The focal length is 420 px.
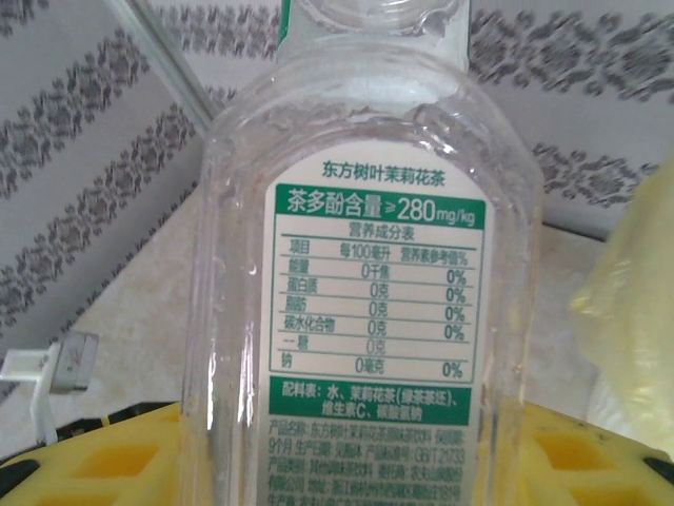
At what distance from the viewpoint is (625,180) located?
0.397 m

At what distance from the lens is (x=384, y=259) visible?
0.061m

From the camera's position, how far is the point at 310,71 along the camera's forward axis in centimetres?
8.1

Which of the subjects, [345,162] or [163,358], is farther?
[163,358]

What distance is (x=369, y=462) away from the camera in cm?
6.1

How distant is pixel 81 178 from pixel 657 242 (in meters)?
0.706

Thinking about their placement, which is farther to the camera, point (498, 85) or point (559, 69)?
point (498, 85)

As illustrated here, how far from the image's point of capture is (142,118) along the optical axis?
672 millimetres

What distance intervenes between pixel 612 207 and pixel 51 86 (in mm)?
713

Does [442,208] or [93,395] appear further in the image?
[93,395]

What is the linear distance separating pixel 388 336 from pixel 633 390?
6.86 inches

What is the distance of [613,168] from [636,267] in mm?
283

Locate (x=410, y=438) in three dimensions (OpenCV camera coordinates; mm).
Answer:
(11, 27, 61)

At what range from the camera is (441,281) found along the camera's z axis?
0.200ft

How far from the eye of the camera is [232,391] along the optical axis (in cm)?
6.3

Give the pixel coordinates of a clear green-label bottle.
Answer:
(369, 265)

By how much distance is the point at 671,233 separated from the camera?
0.140 metres

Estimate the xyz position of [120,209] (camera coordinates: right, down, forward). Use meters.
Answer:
(-0.364, -0.081, 0.692)
